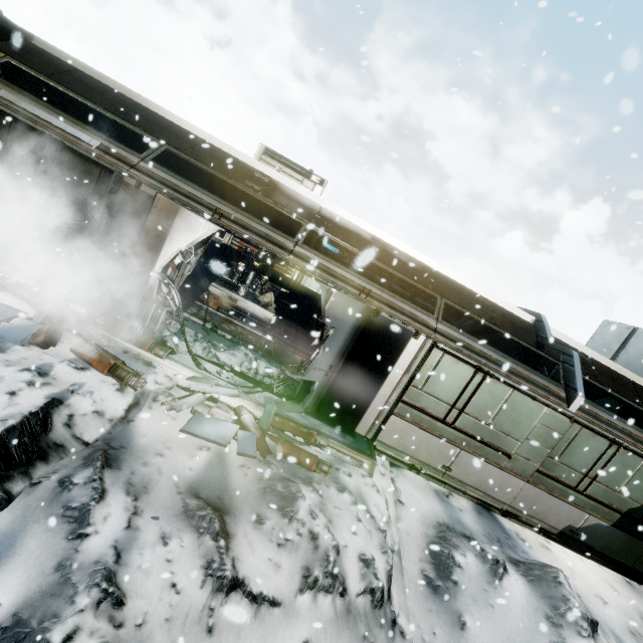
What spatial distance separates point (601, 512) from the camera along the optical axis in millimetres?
7582

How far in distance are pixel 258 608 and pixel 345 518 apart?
5.49 feet

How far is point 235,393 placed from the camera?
20.5 ft

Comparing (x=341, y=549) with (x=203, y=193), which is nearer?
(x=341, y=549)

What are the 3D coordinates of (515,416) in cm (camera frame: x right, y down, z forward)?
(429, 209, 709)

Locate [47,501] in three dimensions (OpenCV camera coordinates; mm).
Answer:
(-2914, 1919, 3422)

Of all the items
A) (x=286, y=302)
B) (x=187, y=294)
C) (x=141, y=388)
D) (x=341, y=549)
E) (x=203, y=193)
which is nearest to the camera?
(x=341, y=549)

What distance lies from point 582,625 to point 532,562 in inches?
46.2

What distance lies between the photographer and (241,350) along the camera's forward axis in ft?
25.5

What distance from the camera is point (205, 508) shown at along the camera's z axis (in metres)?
3.87

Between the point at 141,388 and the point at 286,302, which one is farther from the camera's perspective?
the point at 286,302

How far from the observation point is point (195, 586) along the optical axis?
130 inches

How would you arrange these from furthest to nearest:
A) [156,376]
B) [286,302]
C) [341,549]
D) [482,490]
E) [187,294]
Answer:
[286,302], [187,294], [482,490], [156,376], [341,549]

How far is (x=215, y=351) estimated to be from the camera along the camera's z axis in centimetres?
731

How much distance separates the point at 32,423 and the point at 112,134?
12912 millimetres

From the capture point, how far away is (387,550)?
4488mm

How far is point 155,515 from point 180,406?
6.08ft

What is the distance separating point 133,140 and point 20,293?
9267mm

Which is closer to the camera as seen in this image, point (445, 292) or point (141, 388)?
point (141, 388)

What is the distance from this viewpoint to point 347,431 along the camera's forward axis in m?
7.21

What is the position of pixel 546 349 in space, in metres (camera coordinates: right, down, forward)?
(6.35, 0.78, 9.09)

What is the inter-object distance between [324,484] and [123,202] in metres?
6.60

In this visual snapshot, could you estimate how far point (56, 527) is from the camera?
321cm
